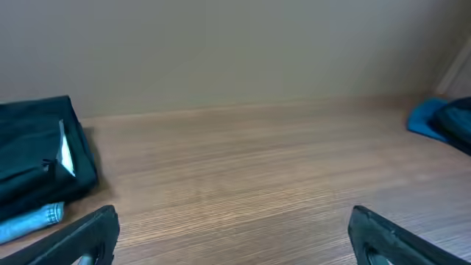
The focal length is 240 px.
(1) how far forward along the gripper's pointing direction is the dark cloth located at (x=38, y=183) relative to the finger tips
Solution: Estimated 14.7 centimeters.
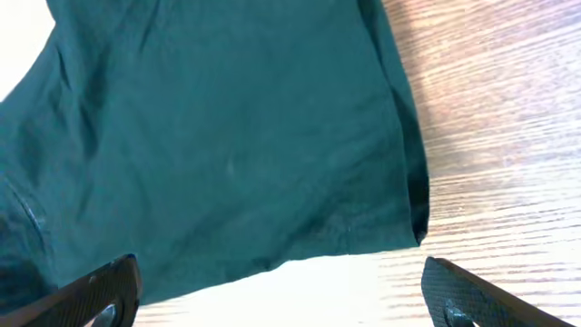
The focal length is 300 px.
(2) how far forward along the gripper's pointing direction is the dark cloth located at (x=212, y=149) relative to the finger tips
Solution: Estimated 15.1 centimeters.
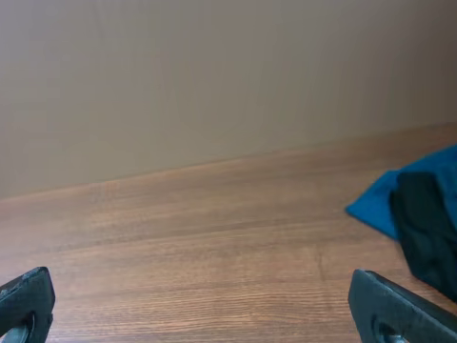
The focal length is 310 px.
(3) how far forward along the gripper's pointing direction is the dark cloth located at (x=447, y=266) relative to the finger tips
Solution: Estimated 14.9 centimeters.
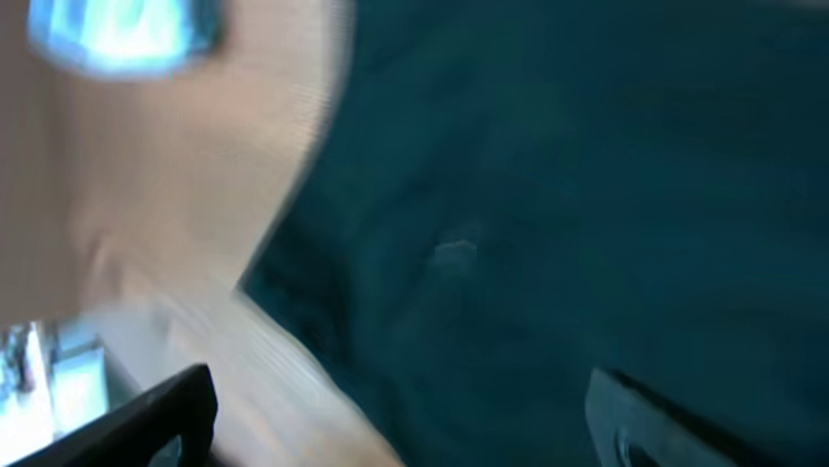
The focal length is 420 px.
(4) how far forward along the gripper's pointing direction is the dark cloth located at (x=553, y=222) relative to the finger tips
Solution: Estimated 9.5 centimeters.
